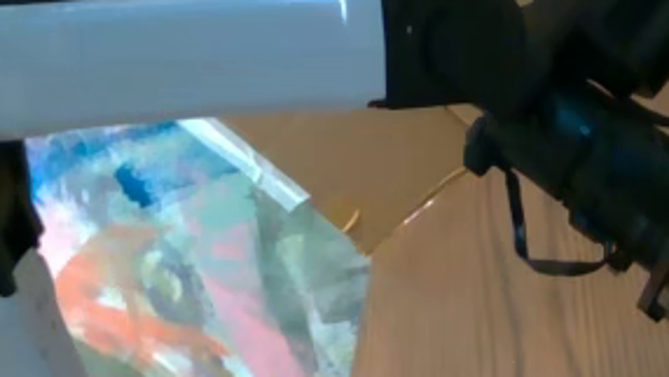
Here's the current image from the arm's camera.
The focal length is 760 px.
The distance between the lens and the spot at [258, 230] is 40 inches.
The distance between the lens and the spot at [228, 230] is 40 inches.
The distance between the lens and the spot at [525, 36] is 13 inches.
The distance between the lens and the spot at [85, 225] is 41 inches.
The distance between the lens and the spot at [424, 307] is 29 inches.
